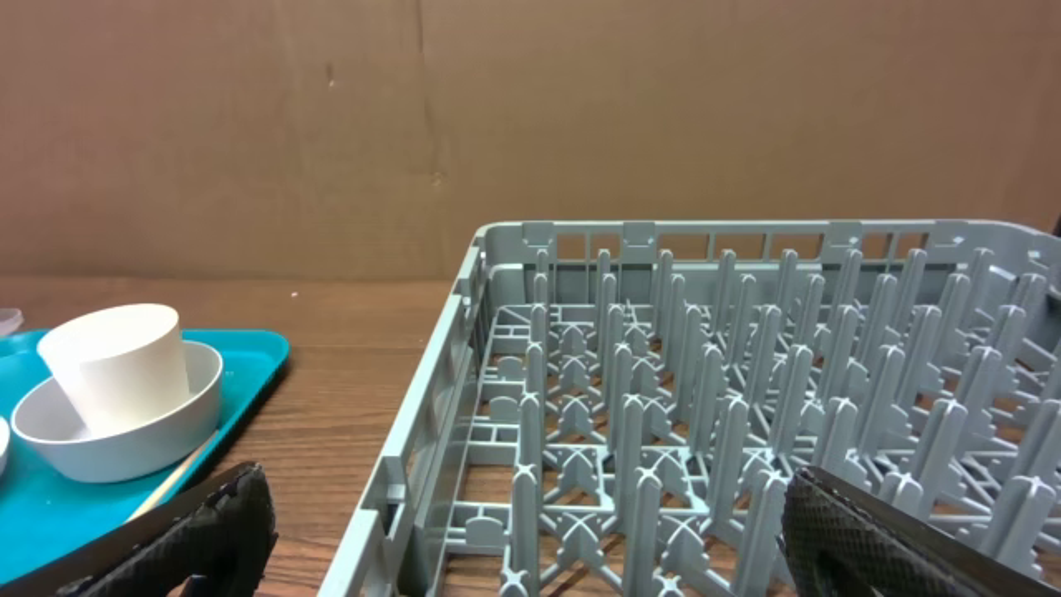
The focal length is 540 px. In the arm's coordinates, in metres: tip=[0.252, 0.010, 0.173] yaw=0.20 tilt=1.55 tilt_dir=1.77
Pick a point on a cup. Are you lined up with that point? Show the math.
Cup: at (111, 354)
Spot straight below the gripper: below the picture
Error right in the picture ≈ -0.258 m
Error up in the picture ≈ 0.208 m
Picture right, in the arm's axes = (cos(yaw), sin(yaw)) = (cos(0.20), sin(0.20)) = (0.980, 0.199)
Picture up, in the arm's axes = (-sin(yaw), cos(yaw)) = (-0.199, 0.980)
Move = error right × picture right + error up × picture up = -0.258 × (0.980, 0.199) + 0.208 × (-0.199, 0.980) = (-0.294, 0.152) m
Target = tip + move = (0.252, 0.010) + (-0.294, 0.152) = (-0.042, 0.162) m
Length of the move = √((-0.294)² + 0.152²) = 0.331 m
Lined up (within 0.02 m)? 0.331 ≥ 0.02, so no
